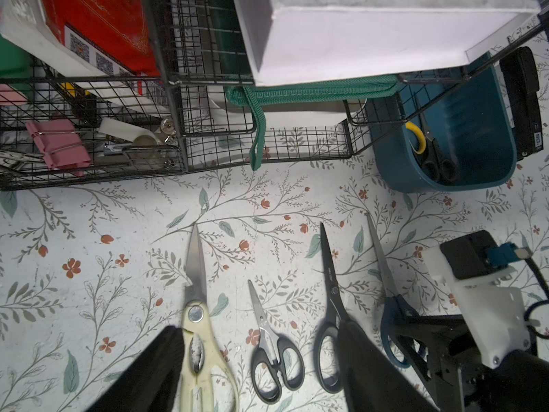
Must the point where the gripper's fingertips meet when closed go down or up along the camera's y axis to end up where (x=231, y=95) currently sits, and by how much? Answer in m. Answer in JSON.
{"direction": "up", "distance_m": 0.130}

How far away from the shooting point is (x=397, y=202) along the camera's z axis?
0.334 m

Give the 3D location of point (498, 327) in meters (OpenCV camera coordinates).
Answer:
(0.176, 0.090, 0.197)

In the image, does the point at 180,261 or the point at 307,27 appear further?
the point at 180,261

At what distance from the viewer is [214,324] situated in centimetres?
24.4

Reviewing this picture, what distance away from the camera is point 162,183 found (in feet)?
0.824

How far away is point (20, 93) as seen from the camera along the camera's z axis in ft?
0.682

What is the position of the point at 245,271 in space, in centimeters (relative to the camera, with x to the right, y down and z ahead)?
(-3.4, 7.0, 26.2)

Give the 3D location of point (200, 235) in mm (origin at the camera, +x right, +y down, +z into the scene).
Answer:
(-84, 31, 254)

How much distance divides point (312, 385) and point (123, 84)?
344 mm

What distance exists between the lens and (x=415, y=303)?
31.6 centimetres

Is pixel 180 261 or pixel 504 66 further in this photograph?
pixel 504 66

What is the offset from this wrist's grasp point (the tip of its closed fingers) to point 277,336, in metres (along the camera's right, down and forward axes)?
(0.009, 0.086, 0.163)

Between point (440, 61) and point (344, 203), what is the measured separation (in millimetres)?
167

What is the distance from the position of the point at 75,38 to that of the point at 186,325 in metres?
0.244

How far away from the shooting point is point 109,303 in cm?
21.9

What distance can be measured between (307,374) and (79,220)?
0.952 ft

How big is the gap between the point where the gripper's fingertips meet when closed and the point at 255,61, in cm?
13.4

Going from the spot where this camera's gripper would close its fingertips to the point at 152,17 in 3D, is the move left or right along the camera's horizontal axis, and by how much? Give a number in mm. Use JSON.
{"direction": "left", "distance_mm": 43}

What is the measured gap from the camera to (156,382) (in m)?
0.070

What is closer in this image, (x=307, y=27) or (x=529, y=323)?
(x=307, y=27)

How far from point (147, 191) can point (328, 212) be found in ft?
0.717

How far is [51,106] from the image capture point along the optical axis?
0.229 meters

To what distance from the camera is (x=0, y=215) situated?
0.671 feet

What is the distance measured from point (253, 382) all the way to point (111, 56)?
0.321 meters

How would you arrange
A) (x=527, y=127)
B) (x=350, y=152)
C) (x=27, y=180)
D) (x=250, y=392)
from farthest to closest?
(x=527, y=127) > (x=350, y=152) > (x=250, y=392) > (x=27, y=180)

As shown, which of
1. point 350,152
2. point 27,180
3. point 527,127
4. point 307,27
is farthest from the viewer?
point 527,127
